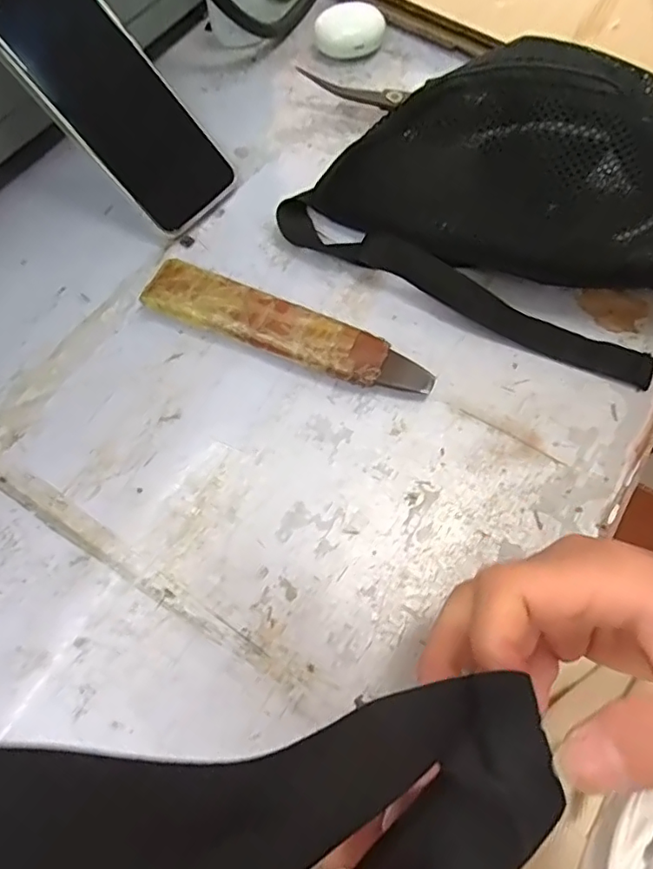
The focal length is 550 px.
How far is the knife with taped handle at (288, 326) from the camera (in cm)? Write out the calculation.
Opposite edges: (150, 280), (433, 384)
Physical size ≈ 19.0 cm
Size in the image = √((433 - 150)² + (384 - 280)²) = 302 px
Distance = focal length · physical size / size in the image = 550 · 19.0 / 302 = 34.6 cm
